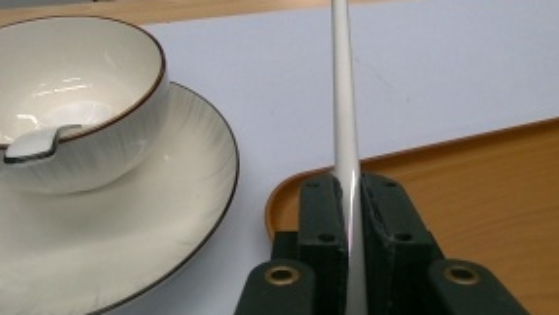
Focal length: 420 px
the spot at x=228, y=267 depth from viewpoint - 9 inches.
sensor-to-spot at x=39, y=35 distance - 10 inches.
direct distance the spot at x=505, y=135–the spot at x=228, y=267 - 9 inches.
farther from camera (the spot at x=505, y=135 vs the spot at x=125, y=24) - The spot at x=505, y=135.
